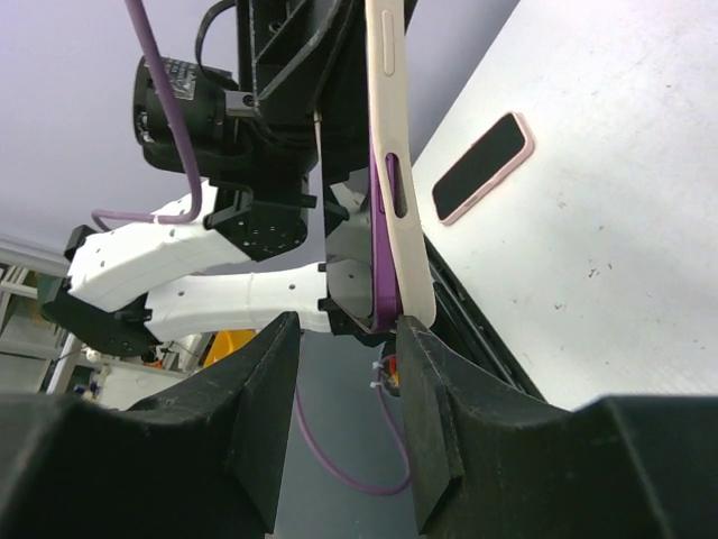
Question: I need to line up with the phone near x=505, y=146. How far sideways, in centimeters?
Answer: Best guess: 17.6cm to the right.

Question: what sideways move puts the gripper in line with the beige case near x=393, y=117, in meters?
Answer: Around 0.014m to the right.

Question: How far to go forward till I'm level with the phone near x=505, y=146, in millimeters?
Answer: About 357mm along the axis.

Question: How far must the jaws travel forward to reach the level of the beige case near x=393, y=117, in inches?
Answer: Looks like 1.5in.

